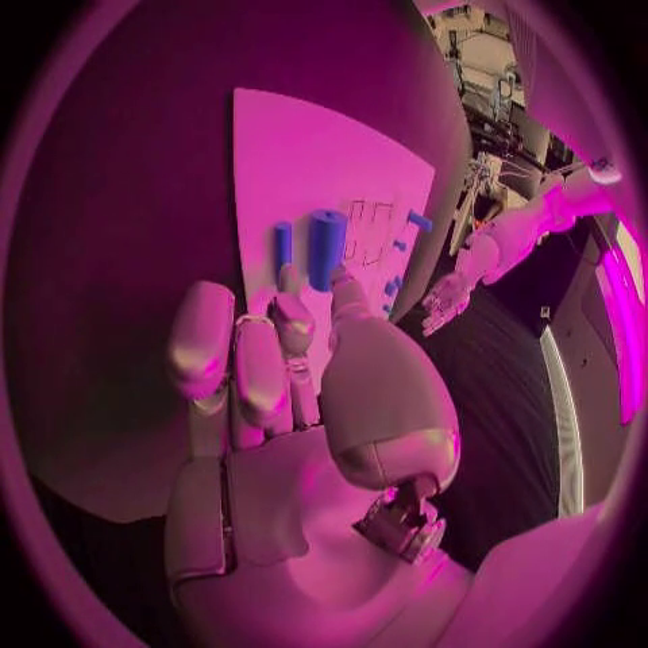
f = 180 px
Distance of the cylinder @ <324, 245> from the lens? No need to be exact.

Close to 0.15 meters.

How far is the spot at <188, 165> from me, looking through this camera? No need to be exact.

Roughly 0.08 meters.

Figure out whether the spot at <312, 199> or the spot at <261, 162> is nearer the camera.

Should be the spot at <261, 162>.

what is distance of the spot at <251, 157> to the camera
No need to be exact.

About 0.10 meters.

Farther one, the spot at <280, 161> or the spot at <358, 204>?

The farther one is the spot at <358, 204>.

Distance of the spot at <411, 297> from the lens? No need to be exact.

Somewhere near 0.60 meters.

